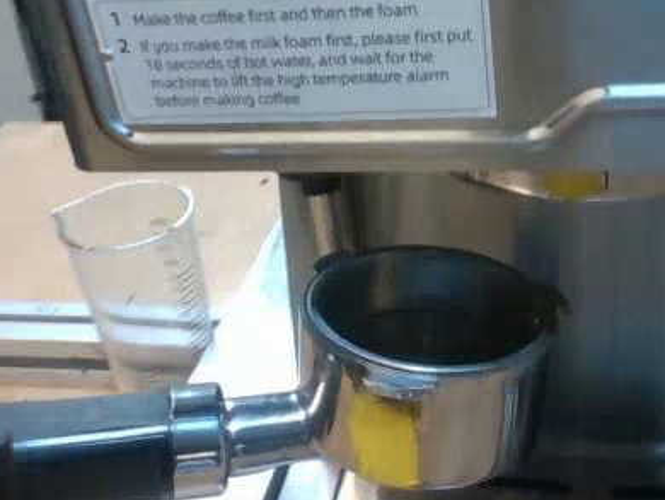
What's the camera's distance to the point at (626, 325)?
32.7 centimeters.
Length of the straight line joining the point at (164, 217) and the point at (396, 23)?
28.2 centimeters.
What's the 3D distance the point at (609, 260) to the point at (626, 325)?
2.5 centimeters.
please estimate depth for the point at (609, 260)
31.5 centimeters.
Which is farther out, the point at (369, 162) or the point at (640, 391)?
The point at (640, 391).
